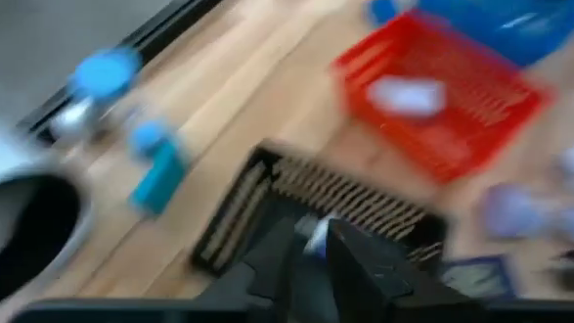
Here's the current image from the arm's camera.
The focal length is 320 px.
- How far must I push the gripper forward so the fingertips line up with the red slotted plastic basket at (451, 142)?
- 198 mm.
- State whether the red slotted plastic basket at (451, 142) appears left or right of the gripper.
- Right.
